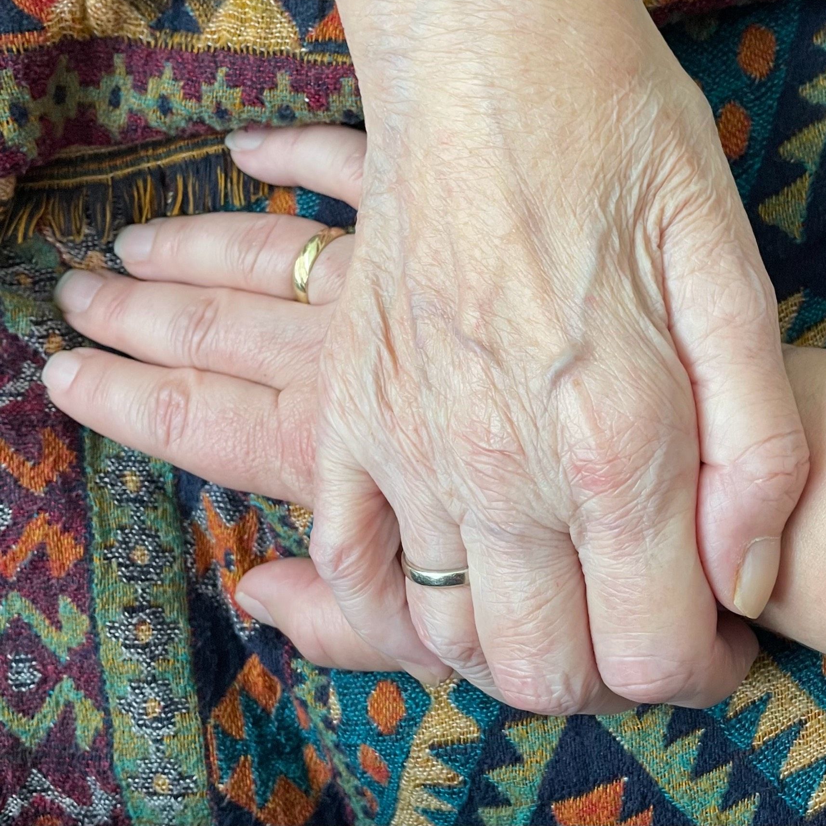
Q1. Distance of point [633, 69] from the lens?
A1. approx. 33.6cm

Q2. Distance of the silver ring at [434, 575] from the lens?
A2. approx. 36.1cm

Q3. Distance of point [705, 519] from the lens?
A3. approx. 33.3cm

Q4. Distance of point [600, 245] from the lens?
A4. approx. 33.2cm

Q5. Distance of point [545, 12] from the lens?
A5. approx. 33.3cm

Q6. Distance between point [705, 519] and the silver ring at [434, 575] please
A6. approx. 7.2cm

